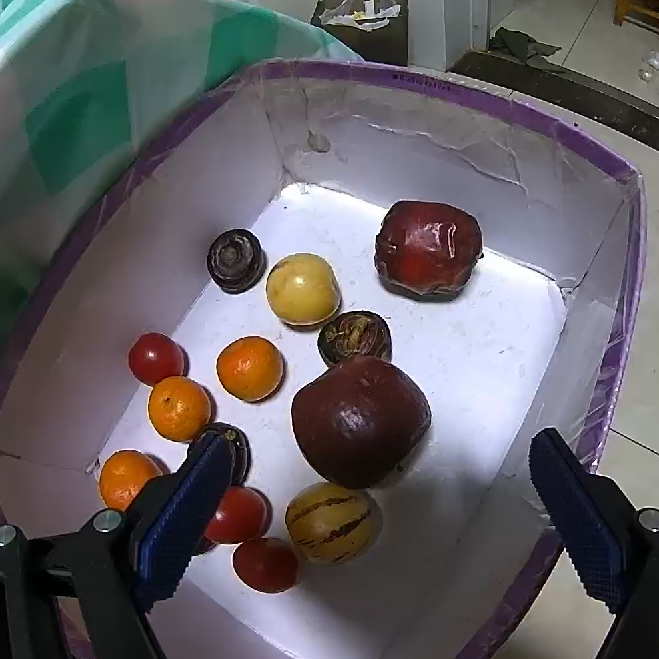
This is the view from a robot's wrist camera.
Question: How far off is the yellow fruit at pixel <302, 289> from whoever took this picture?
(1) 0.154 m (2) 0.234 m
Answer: 2

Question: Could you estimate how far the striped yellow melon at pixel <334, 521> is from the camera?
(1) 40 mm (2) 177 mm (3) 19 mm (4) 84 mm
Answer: 2

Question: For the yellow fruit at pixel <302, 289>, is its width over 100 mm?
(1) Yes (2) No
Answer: 2

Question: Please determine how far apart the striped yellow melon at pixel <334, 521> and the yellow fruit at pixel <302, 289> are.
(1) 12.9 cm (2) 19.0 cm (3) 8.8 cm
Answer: 1

